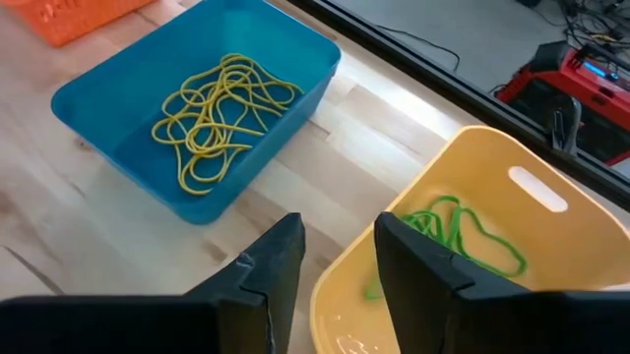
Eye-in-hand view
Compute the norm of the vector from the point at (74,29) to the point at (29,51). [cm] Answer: Straight line: 4.6 cm.
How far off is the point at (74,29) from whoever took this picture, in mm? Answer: Looks like 299 mm.
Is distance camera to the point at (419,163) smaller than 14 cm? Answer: no
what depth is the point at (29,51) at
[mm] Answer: It's about 297 mm away.
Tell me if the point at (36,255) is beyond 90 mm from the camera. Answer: yes
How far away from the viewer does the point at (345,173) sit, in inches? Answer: It's about 11.5 in away.
